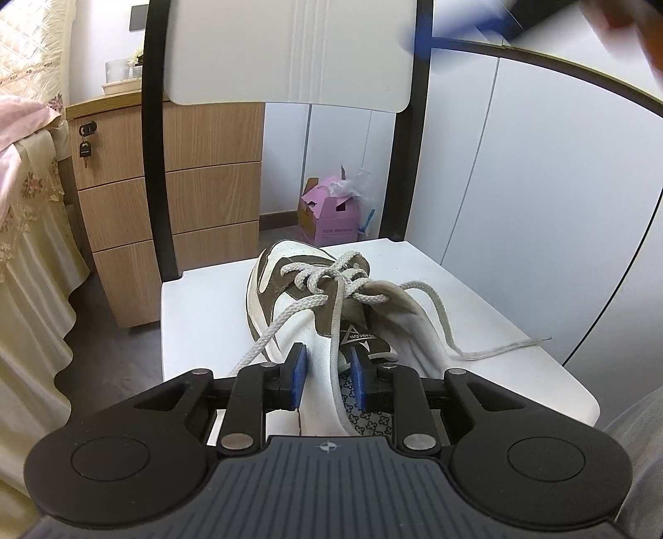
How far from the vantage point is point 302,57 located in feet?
0.88

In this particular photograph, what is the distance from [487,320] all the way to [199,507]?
34.4cm

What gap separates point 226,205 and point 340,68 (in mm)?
431

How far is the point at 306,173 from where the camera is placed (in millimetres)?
1157

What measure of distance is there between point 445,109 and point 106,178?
2.295ft

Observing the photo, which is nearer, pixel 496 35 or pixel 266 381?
pixel 266 381

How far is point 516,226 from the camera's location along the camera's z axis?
48.8 cm

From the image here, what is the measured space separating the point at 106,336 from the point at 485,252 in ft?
3.13

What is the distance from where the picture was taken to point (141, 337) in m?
0.71

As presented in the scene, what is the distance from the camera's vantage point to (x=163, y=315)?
27.1 centimetres

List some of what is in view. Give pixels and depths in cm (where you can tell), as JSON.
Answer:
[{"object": "white chair seat", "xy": [199, 307], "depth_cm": 28.9}, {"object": "white-and-brown leather sneaker", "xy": [290, 315]}]

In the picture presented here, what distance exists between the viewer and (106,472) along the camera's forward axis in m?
0.04

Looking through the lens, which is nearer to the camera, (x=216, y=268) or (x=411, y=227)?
(x=216, y=268)

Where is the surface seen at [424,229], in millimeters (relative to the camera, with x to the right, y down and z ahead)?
(227, -113, 699)

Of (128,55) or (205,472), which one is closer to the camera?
(205,472)

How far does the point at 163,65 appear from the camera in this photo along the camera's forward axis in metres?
0.21

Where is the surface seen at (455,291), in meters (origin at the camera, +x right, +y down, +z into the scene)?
(0.156, 0.017, 0.358)

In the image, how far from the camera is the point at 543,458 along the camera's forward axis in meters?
0.05
